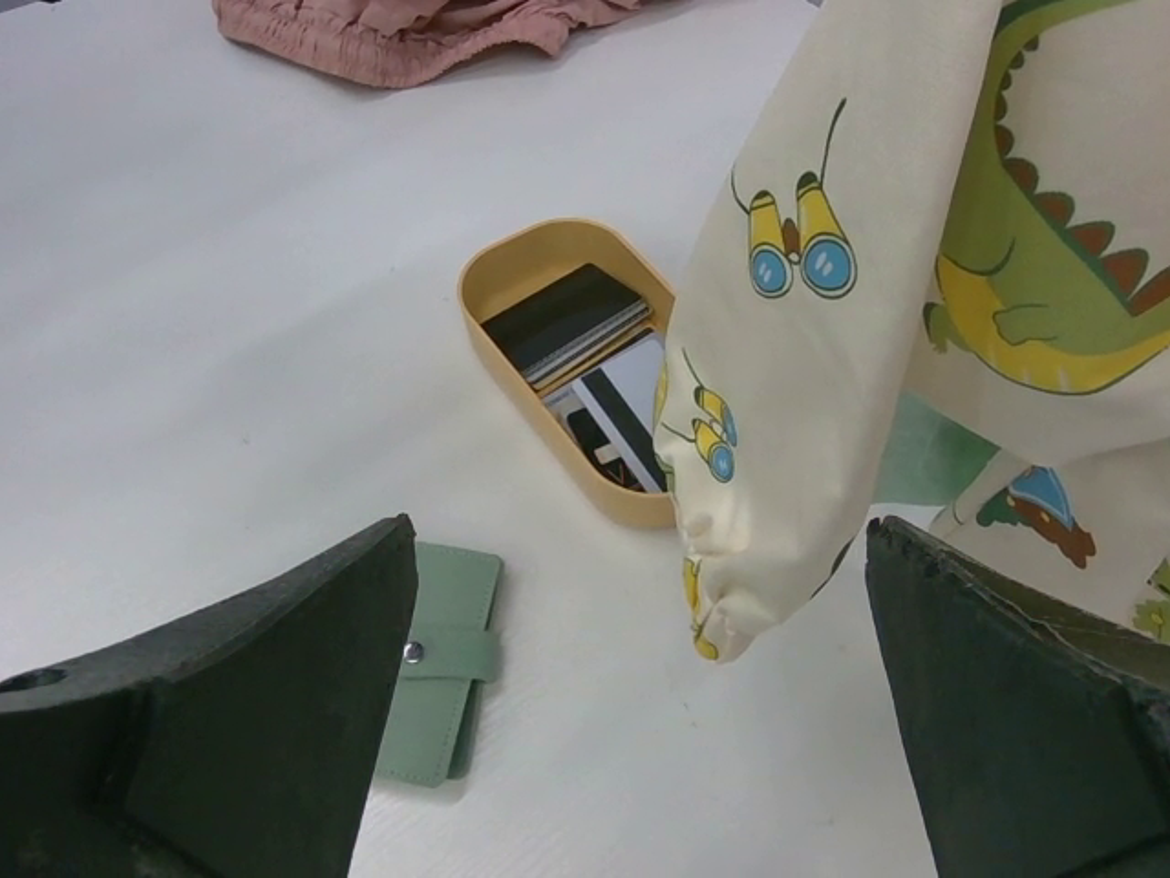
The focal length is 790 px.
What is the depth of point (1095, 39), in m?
0.11
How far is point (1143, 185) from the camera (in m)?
0.12
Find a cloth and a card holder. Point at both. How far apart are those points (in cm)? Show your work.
Cloth: pixel (1068, 300), depth ~ 13.8 cm
Card holder: pixel (448, 657), depth ~ 34.4 cm
Offset in the image plane ~ 19.9 cm
Depth offset = 34.4 - 13.8 = 20.6 cm
Total distance = sqrt(offset in the image plane**2 + depth offset**2) = sqrt(19.9**2 + 20.6**2) = 28.6 cm
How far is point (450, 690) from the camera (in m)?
0.34
